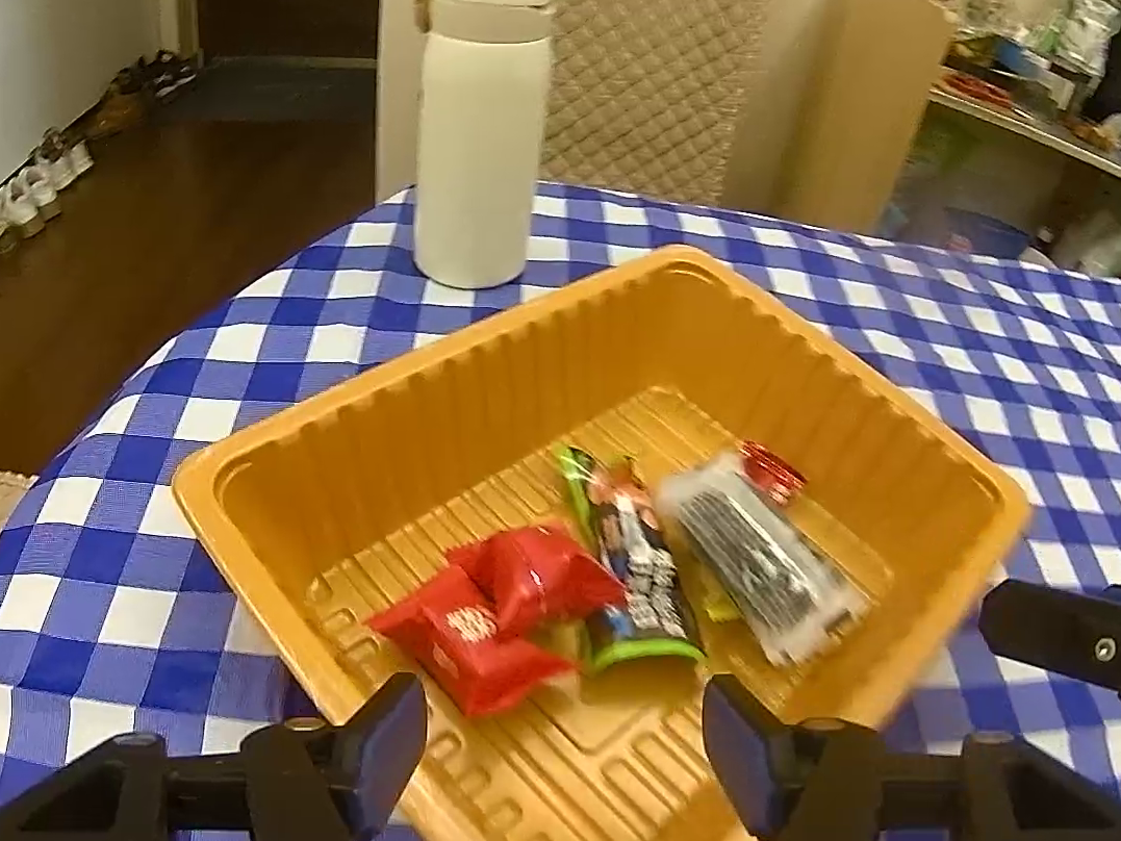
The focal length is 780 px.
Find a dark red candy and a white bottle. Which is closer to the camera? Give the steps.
Dark red candy: pixel (443, 623), depth ≈ 25.8 cm
White bottle: pixel (484, 8), depth ≈ 31.1 cm
Depths: 25.8 < 31.1
Closer: dark red candy
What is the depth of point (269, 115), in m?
2.20
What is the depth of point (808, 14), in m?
1.06
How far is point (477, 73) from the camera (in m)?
0.34
